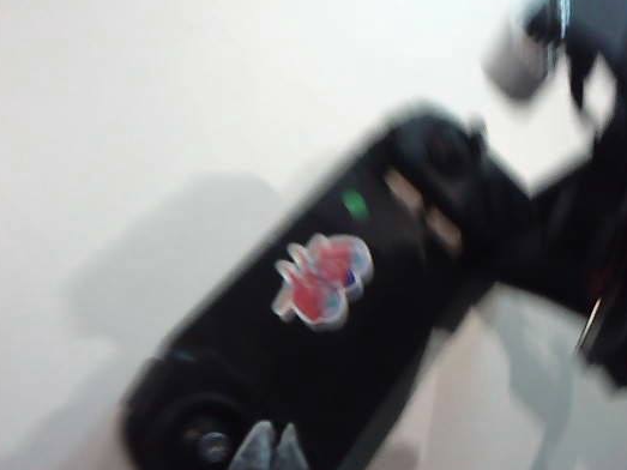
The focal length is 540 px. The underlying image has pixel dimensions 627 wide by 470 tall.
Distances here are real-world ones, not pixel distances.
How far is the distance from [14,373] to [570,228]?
21.5 centimetres

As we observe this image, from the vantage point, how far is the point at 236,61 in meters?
0.268

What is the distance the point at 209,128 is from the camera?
25.2cm

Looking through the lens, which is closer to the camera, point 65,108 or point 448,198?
point 65,108

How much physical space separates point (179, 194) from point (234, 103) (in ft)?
0.179

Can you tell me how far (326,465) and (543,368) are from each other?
0.149m

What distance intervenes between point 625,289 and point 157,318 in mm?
174

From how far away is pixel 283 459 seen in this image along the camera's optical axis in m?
0.085

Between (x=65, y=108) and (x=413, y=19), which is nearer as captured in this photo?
(x=65, y=108)

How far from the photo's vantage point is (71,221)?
22.0 cm

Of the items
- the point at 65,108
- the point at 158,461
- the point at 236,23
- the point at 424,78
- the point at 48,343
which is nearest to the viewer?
the point at 158,461

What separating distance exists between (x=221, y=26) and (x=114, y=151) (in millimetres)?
85

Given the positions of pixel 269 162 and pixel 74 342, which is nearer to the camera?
pixel 74 342

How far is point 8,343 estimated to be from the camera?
201mm

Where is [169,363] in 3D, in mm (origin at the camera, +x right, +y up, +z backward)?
(-49, -44, -187)

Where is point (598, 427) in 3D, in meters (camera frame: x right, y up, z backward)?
(0.155, -0.105, -0.295)

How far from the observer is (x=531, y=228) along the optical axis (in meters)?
0.254

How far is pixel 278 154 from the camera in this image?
0.263 m

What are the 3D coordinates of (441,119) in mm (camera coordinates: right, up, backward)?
(61, 55, -258)

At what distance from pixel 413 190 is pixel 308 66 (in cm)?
8.8

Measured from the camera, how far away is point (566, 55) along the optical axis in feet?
0.625

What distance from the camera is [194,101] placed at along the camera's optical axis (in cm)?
25.3

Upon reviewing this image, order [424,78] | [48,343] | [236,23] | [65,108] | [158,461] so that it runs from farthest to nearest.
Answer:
[424,78] > [236,23] > [65,108] > [48,343] > [158,461]
